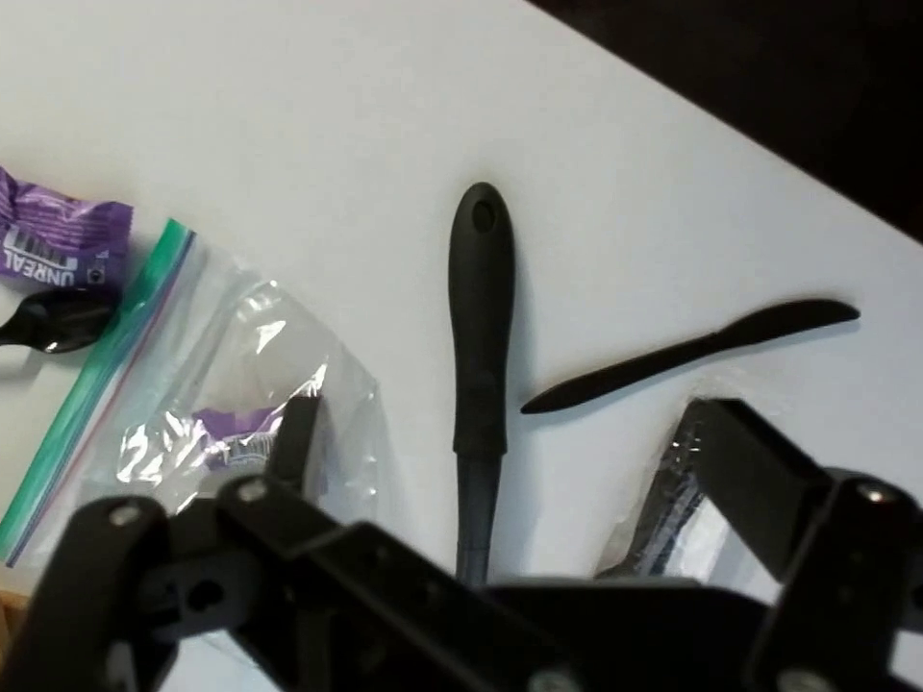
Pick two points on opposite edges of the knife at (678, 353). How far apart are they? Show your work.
Real size ≈ 14.9 cm
Edges: (530, 399), (845, 303)
Size in pixels = sqrt((845 - 530)^2 + (399 - 303)^2) = 329 px
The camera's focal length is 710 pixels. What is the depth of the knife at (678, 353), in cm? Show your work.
Depth = focal length * real size / size in pixels = 710 * 14.9 / 329 = 32.2 cm
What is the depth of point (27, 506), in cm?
32.8
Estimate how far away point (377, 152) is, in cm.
31.1
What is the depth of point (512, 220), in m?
0.32
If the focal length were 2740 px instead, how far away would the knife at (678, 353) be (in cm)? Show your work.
Depth = focal length * real size / size in pixels = 2740 * 14.9 / 329 = 124.1 cm
